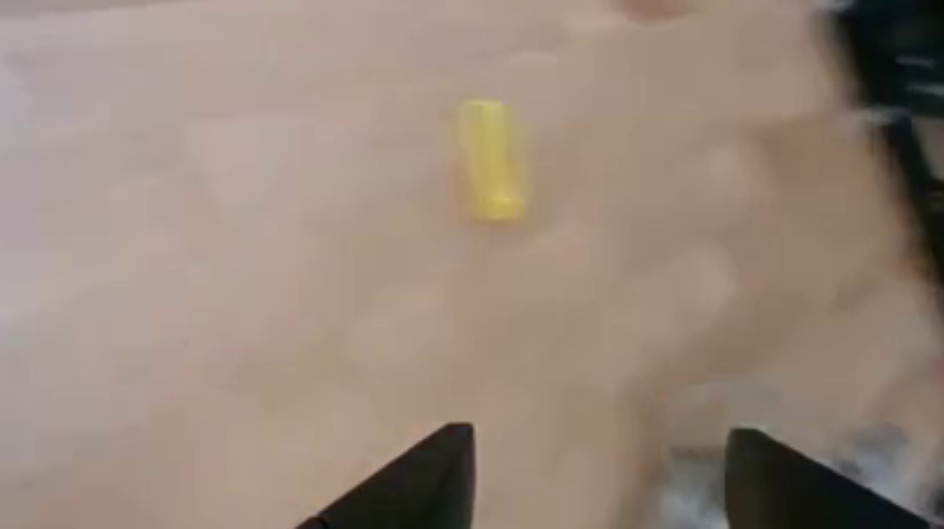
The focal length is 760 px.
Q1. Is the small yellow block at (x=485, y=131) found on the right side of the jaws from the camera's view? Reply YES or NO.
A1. NO

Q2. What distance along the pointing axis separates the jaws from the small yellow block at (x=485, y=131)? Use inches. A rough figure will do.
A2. about 12 in

